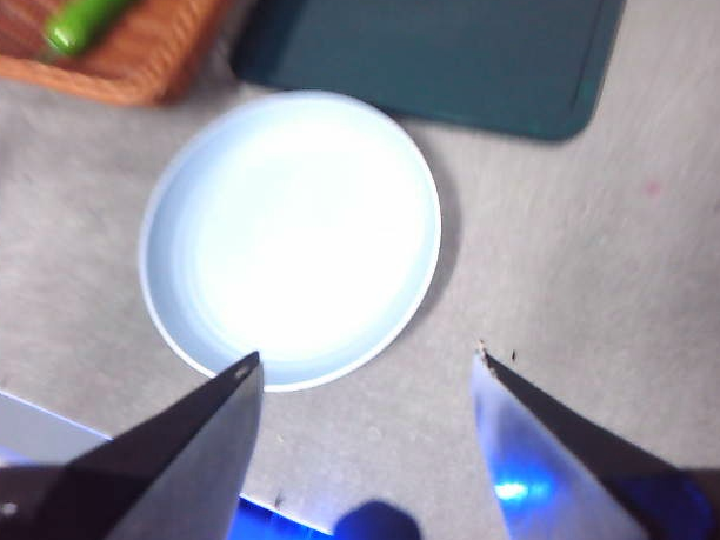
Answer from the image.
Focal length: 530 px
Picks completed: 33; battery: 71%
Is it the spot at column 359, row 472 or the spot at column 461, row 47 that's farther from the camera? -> the spot at column 461, row 47
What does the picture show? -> A gripper's two jaws are above a grey surface with a round pale dish, a dark tray-like item and part of a brown basket.
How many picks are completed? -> 33 picks have been completed.
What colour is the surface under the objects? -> Mottled grey
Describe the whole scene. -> A round, pale dish sits brightly lit on a grey surface, with two gripper jaws reaching in from the bottom of the view. Behind it are a dark, flat item with rounded corners and a brown woven basket holding something green. Bright blue light shows near the bottom edge.
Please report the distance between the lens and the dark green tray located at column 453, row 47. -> 37.0cm
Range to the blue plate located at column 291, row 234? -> 36.3cm
